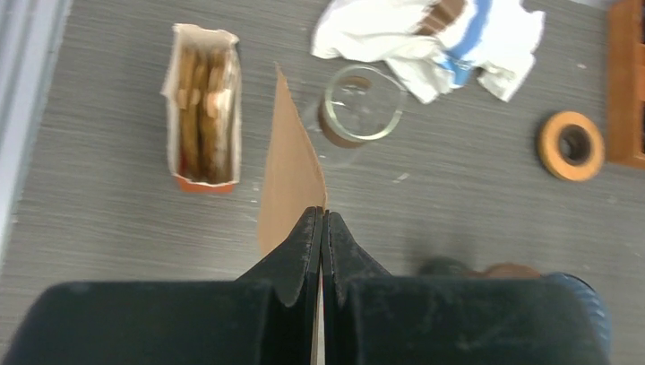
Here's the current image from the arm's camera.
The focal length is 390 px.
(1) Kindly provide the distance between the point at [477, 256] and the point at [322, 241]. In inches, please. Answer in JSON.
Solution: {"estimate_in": 18.4}
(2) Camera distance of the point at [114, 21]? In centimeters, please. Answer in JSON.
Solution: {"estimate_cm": 44.8}
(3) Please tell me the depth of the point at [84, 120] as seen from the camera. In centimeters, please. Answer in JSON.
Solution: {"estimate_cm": 43.1}
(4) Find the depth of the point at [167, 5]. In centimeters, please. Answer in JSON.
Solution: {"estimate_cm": 46.3}
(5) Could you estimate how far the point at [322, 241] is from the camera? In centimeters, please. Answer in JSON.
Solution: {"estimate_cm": 10.7}
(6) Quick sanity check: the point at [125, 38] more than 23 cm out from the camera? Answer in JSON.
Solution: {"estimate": true}
